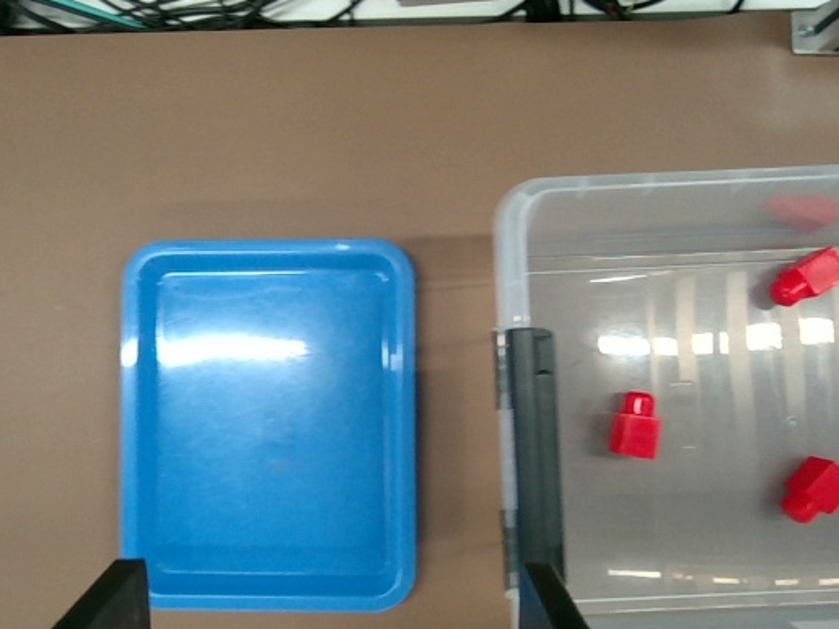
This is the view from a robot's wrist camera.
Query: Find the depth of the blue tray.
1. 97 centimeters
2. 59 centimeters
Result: 2
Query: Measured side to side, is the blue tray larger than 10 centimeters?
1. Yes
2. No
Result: 1
